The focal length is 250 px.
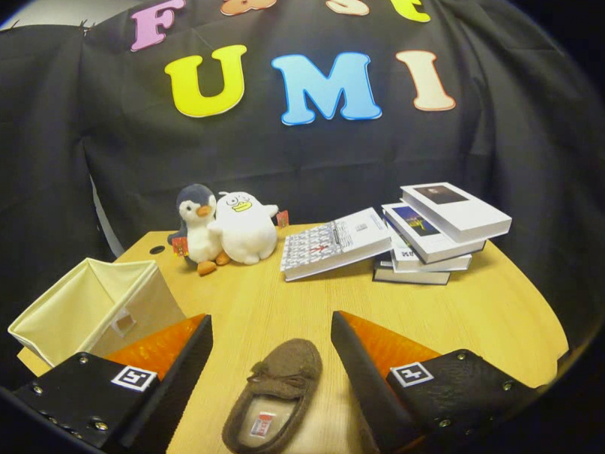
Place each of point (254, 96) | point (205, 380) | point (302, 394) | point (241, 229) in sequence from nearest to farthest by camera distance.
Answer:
point (302, 394) → point (205, 380) → point (241, 229) → point (254, 96)

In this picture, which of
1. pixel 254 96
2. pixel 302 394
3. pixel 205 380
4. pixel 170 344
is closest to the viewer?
pixel 170 344

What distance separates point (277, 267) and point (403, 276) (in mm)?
284

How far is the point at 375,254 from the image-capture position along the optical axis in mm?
476

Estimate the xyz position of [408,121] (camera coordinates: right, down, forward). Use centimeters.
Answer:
(37.9, -40.8, 72.6)

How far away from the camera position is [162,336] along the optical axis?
100 mm

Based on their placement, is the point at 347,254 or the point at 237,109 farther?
the point at 237,109

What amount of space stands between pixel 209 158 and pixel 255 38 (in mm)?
553

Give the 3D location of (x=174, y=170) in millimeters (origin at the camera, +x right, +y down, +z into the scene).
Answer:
(-480, -245, 818)

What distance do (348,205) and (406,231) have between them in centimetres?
41.2

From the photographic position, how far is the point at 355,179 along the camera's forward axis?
837 mm

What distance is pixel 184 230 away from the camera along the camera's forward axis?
0.557m

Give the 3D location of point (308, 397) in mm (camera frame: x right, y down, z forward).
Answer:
(17, 256, 249)

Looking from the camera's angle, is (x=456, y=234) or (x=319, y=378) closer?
(x=319, y=378)

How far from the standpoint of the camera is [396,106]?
0.703 metres

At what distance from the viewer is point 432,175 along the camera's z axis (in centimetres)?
80.9

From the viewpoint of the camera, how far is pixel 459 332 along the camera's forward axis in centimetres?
32.0

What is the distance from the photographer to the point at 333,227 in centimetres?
60.8

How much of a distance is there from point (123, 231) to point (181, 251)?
653 millimetres

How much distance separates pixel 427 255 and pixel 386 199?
1.628ft

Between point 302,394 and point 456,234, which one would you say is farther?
point 456,234

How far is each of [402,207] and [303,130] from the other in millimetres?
436

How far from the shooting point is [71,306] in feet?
0.898
